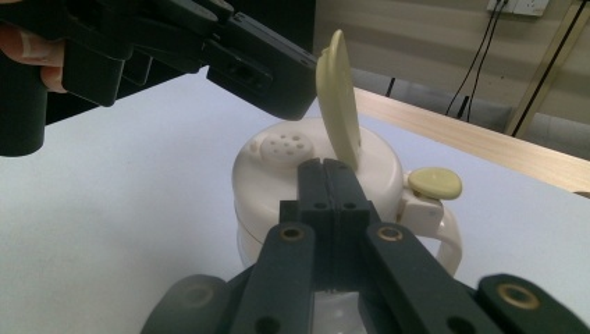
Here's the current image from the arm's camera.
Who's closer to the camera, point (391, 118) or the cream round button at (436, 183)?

the cream round button at (436, 183)

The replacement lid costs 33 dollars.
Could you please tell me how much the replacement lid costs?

33 dollars

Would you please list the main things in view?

I can see dark gripper parts, a white lidded container with a handle, part of a hand, a pale tabletop and some cables.

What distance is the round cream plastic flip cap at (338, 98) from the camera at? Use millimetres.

110 millimetres

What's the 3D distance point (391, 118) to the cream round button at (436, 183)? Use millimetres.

312 millimetres

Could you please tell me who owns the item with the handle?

I'm sorry, but I can't tell who owns it from the photo.

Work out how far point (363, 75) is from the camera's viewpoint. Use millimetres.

1816 millimetres

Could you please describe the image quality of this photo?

Slightly soft and grainy

